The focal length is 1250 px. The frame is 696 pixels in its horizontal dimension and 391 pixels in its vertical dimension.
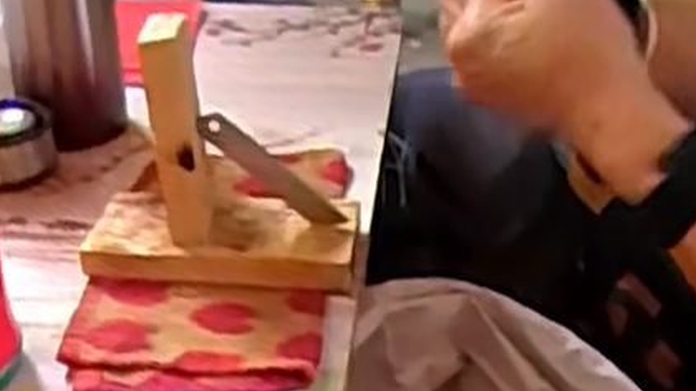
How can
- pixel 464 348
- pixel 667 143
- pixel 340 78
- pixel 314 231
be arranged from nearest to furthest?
pixel 667 143 → pixel 314 231 → pixel 464 348 → pixel 340 78

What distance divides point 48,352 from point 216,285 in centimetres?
9.5

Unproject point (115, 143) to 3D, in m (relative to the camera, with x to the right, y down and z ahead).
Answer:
(-0.155, -0.035, 0.826)

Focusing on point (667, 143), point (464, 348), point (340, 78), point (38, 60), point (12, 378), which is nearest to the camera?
point (667, 143)

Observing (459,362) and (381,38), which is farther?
(381,38)

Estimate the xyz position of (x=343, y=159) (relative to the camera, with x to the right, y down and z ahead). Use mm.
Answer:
(-3, -22, 782)

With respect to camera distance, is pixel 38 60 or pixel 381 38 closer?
pixel 38 60

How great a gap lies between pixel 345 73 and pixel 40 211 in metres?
0.292

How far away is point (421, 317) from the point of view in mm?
836

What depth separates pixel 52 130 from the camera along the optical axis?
2.567 feet

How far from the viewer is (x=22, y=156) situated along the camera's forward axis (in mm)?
758

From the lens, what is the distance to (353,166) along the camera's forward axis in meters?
0.807

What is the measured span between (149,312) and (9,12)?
0.236 metres

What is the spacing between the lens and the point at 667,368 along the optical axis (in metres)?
0.930

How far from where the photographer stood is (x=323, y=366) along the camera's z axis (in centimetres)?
60.3

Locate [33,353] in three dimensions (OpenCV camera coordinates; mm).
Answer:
(-158, 79, 617)

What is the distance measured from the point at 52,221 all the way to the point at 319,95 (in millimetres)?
266

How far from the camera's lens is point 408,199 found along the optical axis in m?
1.075

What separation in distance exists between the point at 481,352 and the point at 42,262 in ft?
1.020

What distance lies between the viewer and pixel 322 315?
0.654 metres

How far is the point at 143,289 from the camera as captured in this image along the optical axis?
662 millimetres

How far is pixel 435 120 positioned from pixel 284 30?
313 millimetres

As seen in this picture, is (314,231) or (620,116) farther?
(314,231)
